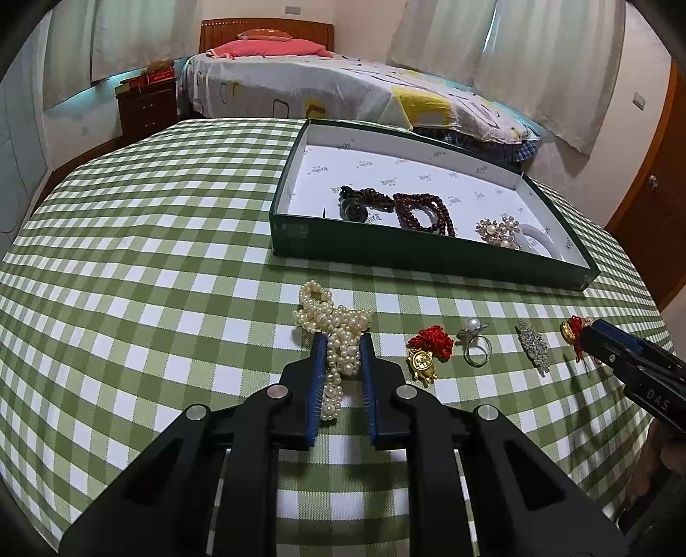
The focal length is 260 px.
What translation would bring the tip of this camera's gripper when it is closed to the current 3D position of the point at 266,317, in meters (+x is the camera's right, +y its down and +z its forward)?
(-0.042, -0.012, 0.010)

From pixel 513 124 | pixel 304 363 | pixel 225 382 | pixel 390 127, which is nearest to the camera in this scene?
pixel 304 363

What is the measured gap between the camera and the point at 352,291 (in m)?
0.162

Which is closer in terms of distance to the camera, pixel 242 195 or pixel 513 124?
pixel 242 195

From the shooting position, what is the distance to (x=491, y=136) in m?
0.778

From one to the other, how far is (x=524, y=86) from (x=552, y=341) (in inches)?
67.90

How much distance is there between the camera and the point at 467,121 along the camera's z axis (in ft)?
2.054

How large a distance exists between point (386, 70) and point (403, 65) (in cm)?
74.4

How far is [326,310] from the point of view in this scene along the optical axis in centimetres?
13.6

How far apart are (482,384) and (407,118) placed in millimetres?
503

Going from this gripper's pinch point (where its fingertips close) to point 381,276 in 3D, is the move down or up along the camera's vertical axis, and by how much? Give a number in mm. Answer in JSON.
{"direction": "up", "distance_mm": 35}

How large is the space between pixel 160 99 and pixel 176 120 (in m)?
0.232

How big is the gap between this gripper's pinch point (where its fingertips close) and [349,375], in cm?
1.8

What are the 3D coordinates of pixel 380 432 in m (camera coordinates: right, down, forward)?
(0.009, 0.041, 0.060)

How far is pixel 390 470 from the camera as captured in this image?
0.096 meters

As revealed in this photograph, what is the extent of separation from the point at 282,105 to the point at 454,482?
0.863m

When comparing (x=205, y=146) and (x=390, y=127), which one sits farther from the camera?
(x=390, y=127)

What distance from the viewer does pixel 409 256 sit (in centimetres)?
17.1

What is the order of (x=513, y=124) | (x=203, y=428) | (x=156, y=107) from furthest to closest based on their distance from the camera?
(x=156, y=107) → (x=513, y=124) → (x=203, y=428)

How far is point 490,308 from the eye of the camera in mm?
171

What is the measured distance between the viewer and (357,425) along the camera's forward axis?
4.33 inches

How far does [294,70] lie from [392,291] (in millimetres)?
744

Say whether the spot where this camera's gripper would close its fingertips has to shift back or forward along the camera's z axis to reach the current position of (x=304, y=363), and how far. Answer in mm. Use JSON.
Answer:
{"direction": "back", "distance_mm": 40}

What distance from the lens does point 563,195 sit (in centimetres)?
120.0

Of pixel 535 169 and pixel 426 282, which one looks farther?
pixel 535 169

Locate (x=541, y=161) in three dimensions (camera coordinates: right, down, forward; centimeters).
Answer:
(126.6, -73.7, 122.6)

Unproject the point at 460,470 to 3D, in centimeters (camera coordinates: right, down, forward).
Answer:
(5.9, 9.8, 9.7)
